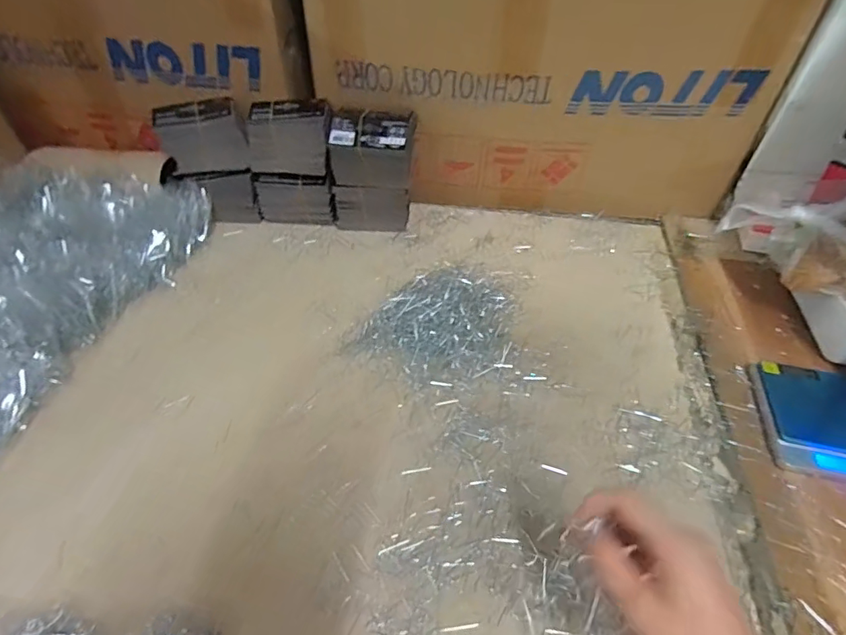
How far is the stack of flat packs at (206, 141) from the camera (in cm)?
65.7
